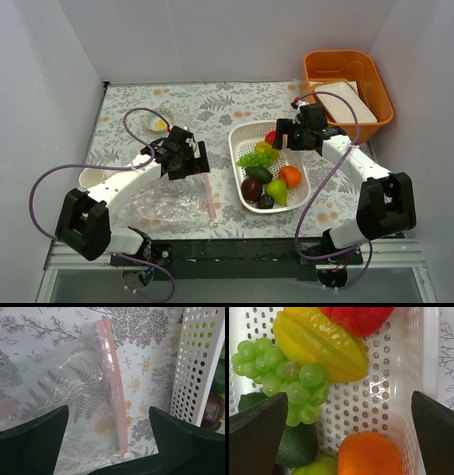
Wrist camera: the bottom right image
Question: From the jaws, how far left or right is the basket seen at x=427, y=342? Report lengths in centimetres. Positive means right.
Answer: 4.7

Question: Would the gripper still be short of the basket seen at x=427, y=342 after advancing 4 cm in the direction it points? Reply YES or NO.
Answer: NO

